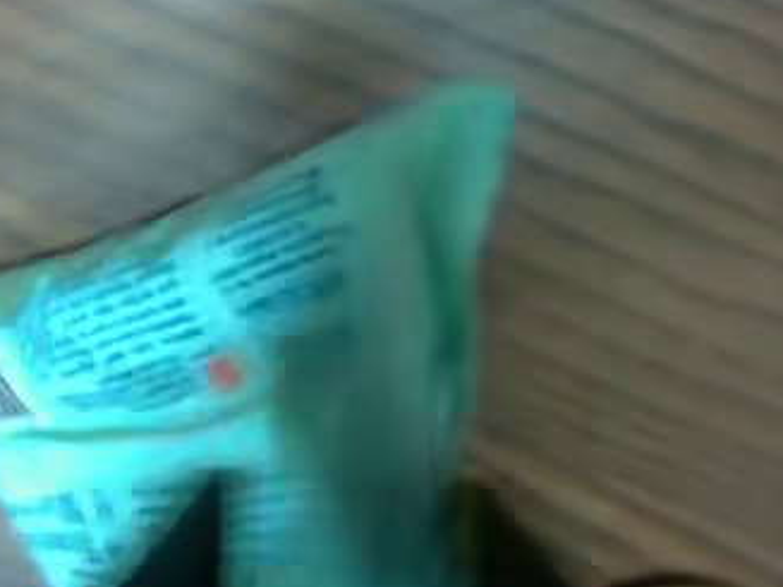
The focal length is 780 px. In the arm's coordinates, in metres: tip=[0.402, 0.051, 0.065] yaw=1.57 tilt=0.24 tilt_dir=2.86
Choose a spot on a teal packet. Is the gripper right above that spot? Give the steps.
Teal packet: at (243, 341)
Where the gripper would land: (334, 333)
Error right in the image ~ -0.019 m
Error up in the image ~ -0.001 m
Image right, in the arm's axes = (cos(yaw), sin(yaw)) = (cos(1.57), sin(1.57)) = (0.001, 1.000)
Image up, in the arm's axes = (-sin(yaw), cos(yaw)) = (-1.000, 0.001)
Move = error right * image right + error up * image up = -0.019 * (0.001, 1.000) + (-0.001) * (-1.000, 0.001) = (0.001, -0.019) m
Target = tip + move = (0.402, 0.051) + (0.001, -0.019) = (0.403, 0.032) m
Length of the move = sqrt(0.001**2 + (-0.019)**2) = 0.019 m
Lined up (within 0.02 m)? 0.019 < 0.02, so yes
